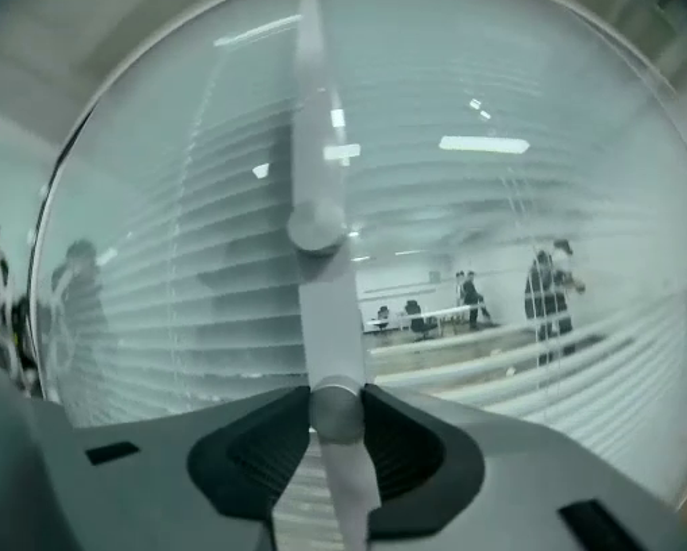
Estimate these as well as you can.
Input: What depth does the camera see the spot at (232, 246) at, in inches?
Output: approximately 7.1in
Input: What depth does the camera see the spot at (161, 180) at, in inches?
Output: approximately 8.4in
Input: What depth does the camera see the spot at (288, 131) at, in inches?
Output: approximately 7.5in
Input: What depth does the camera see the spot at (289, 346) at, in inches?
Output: approximately 6.2in
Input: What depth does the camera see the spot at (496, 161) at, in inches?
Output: approximately 6.1in
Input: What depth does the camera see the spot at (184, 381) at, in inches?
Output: approximately 6.4in
